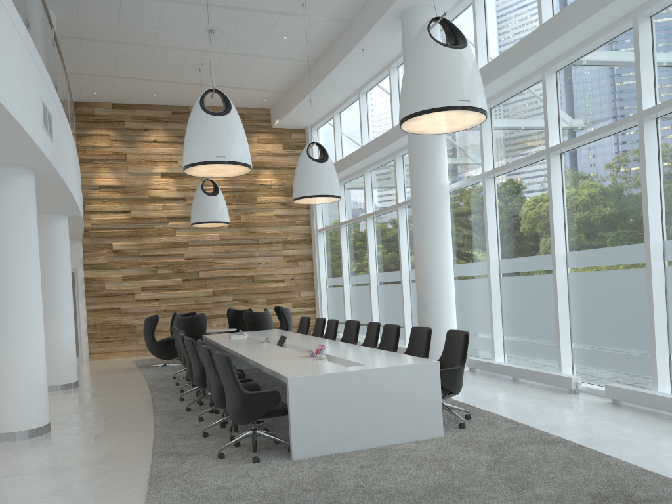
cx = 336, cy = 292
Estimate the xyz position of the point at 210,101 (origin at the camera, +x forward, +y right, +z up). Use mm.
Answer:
(15605, -3370, 5120)

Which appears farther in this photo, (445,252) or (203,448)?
(445,252)

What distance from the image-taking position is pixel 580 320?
7.59 meters

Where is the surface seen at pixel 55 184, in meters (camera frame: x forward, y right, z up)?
(7.76, -3.74, 1.44)

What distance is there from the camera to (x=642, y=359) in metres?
6.63

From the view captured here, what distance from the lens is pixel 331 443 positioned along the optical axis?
5.21 metres

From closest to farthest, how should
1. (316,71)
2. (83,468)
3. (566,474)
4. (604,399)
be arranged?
(566,474), (83,468), (604,399), (316,71)

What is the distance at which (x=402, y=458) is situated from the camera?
497 cm

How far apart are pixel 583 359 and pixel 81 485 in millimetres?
6054

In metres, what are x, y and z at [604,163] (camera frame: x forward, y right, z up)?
(7.02, 3.24, 1.56)

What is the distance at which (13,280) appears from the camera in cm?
652

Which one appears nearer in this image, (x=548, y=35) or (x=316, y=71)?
(x=548, y=35)

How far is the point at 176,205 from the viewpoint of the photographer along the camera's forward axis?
15.7m

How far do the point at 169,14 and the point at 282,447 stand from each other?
8743mm

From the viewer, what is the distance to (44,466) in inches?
212

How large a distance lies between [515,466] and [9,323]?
550cm

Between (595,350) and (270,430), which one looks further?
(595,350)

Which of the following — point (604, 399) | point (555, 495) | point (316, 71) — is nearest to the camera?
point (555, 495)

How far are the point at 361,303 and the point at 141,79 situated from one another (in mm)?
7522

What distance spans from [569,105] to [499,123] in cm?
162

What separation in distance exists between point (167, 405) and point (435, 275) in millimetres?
4741

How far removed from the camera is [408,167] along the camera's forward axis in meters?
12.1

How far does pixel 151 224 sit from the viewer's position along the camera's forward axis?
15.5 m
